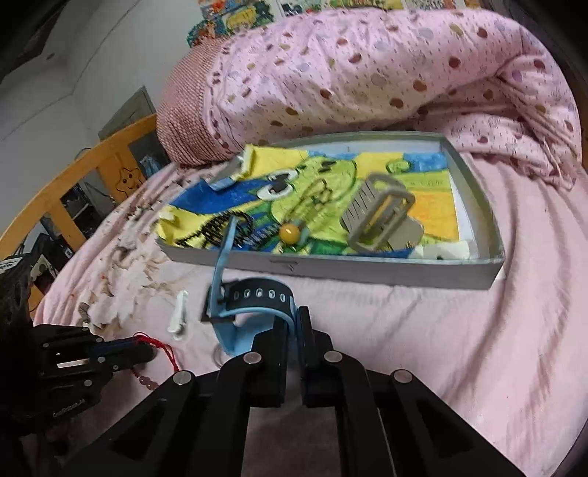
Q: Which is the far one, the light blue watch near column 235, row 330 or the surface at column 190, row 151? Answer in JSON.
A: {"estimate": "surface at column 190, row 151"}
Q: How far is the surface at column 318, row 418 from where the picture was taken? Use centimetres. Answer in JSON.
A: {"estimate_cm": 10.3}
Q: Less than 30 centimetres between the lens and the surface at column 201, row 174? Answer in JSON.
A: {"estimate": false}
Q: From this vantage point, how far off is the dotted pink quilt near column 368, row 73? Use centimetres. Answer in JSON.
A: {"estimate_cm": 21.0}
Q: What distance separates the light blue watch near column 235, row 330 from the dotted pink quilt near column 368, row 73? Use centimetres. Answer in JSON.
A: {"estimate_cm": 32.4}
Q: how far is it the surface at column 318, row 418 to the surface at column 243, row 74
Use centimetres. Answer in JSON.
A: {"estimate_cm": 49.4}
